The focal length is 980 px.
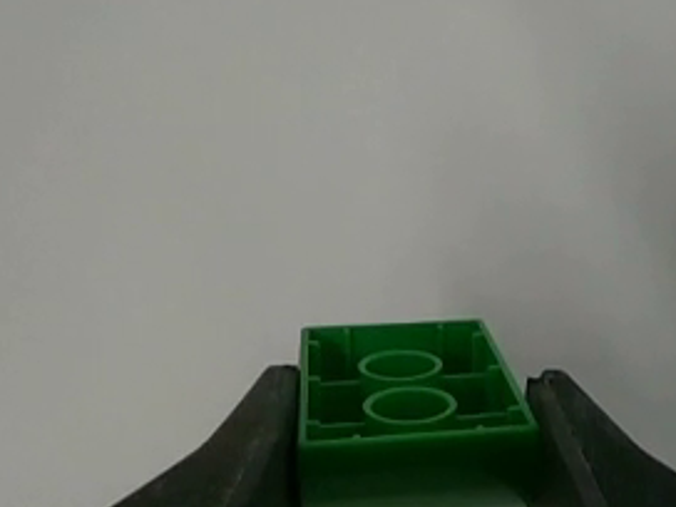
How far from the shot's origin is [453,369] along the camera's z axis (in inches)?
6.36

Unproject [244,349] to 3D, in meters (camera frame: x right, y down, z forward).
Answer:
(-0.029, 0.030, 0.311)

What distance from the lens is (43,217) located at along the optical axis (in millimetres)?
361

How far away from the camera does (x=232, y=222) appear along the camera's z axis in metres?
0.323

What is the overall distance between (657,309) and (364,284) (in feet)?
0.288

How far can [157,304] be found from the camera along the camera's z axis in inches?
12.99

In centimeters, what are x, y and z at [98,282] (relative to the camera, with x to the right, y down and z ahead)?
(-8.1, 1.0, 34.3)

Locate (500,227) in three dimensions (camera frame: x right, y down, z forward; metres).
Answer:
(0.047, -0.008, 0.279)

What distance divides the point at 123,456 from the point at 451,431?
0.220 meters

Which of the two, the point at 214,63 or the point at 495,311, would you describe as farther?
the point at 214,63

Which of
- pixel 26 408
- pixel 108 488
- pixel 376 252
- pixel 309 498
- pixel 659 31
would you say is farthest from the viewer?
pixel 26 408

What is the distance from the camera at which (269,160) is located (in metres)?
0.321

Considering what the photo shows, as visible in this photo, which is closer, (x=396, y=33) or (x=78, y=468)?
(x=396, y=33)

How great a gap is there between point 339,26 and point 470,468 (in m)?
0.220

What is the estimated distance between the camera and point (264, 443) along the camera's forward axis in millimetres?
115

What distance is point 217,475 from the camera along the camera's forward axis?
0.104 m

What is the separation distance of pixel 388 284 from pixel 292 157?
2.19 inches

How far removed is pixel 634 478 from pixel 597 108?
0.190m

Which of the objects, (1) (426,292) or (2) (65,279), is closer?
(1) (426,292)

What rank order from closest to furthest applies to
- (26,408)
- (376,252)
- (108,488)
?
1. (376,252)
2. (108,488)
3. (26,408)

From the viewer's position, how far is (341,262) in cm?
30.1

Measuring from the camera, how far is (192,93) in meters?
0.341
